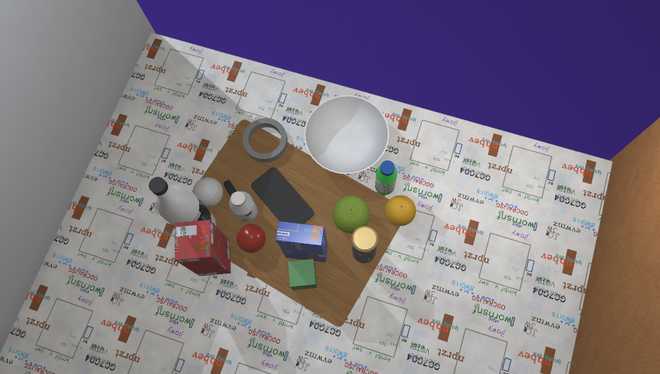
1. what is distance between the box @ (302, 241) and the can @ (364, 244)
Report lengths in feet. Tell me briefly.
About 0.4 feet apart.
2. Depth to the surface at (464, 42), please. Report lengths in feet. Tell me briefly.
Around 7.6 feet.
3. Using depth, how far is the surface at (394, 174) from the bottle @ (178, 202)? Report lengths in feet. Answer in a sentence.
They're about 1.5 feet apart.
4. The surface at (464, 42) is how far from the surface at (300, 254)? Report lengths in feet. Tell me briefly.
Approximately 4.5 feet.
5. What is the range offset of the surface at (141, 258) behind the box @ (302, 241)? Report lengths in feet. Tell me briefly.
Roughly 0.6 feet farther from the camera.
